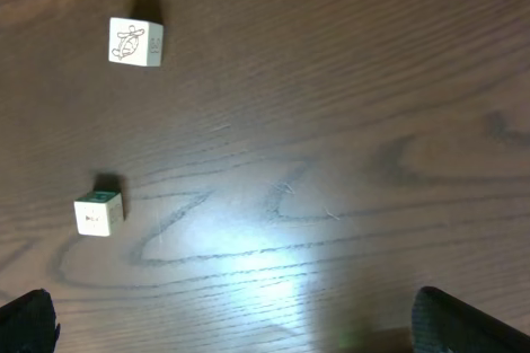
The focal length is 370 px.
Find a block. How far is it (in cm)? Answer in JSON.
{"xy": [134, 35], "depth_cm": 25.6}
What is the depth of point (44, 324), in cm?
9.1
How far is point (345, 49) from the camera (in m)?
0.258
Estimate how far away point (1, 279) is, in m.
0.394
